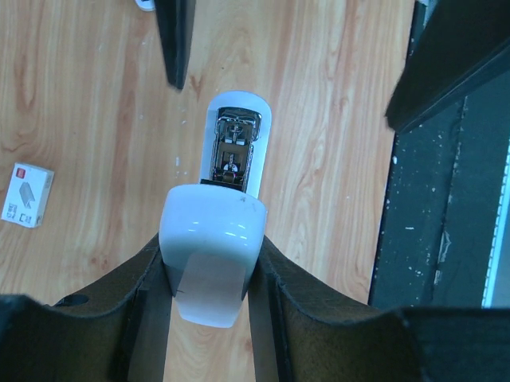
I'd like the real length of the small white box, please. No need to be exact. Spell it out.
Five centimetres
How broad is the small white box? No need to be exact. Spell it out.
Three centimetres
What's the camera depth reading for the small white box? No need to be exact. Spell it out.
Thirty-one centimetres
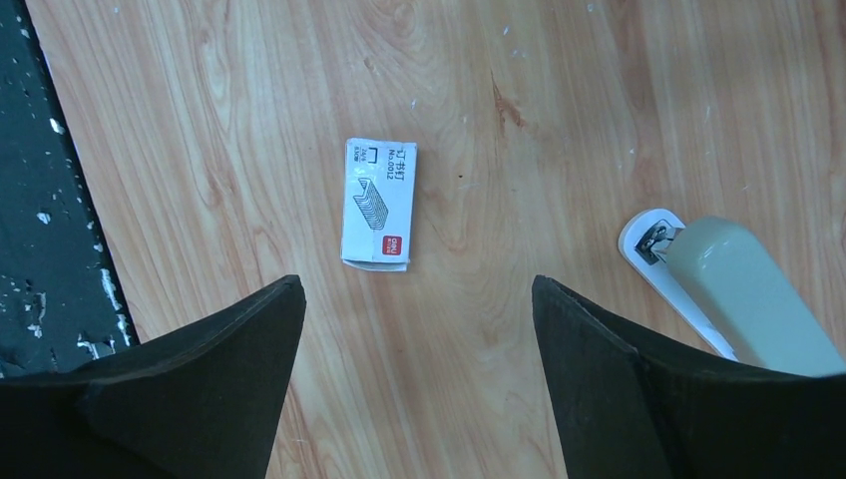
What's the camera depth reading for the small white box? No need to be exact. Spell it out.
Nineteen centimetres
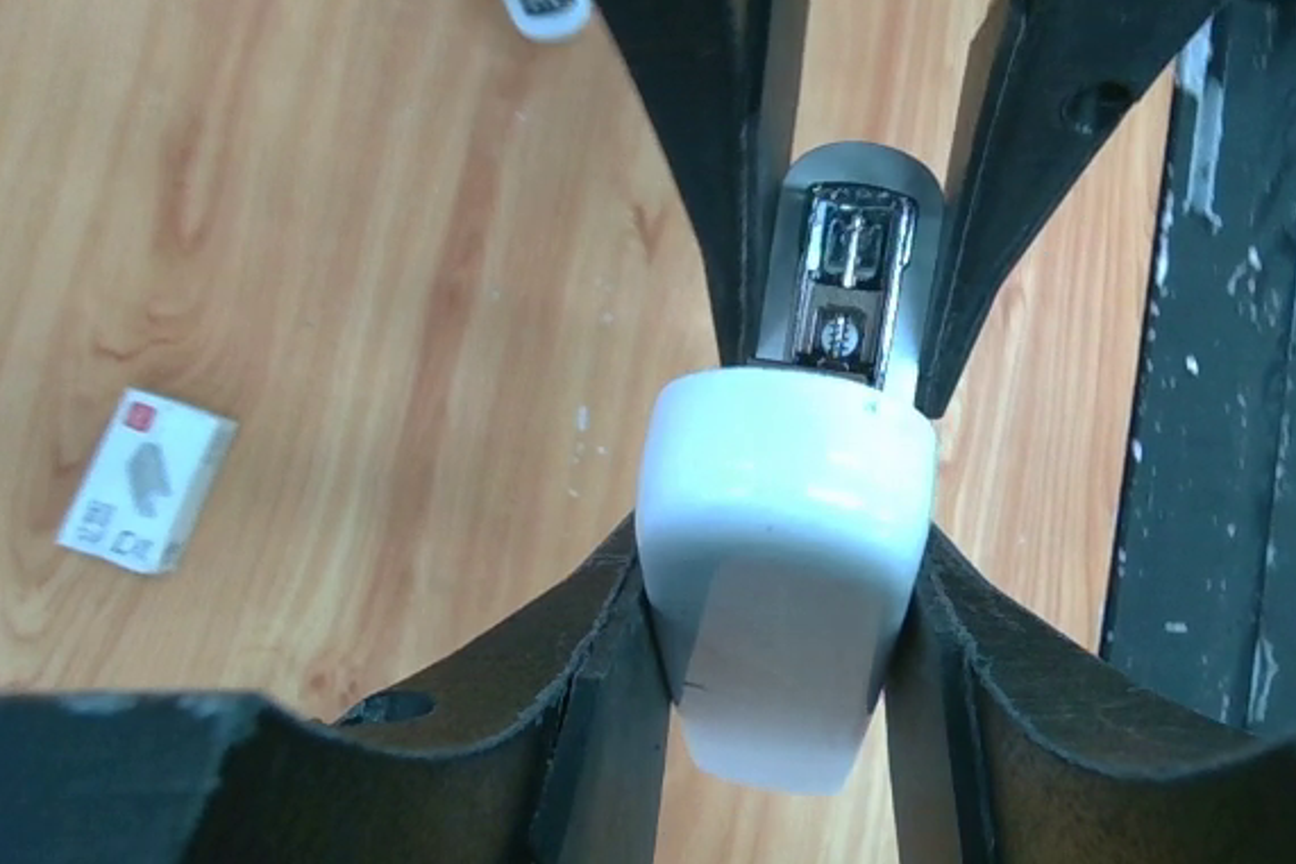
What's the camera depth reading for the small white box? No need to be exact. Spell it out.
Thirty-one centimetres
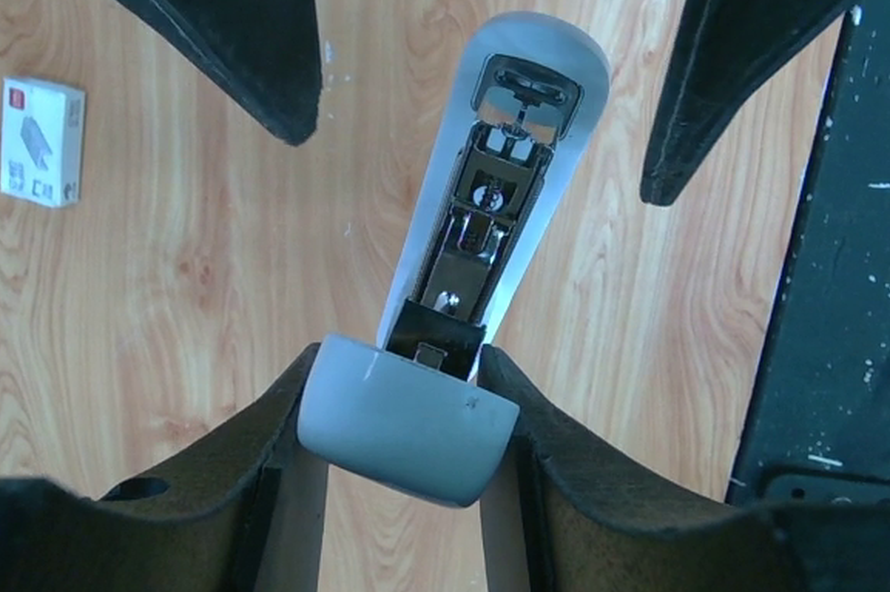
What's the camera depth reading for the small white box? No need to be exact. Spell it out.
Thirty centimetres
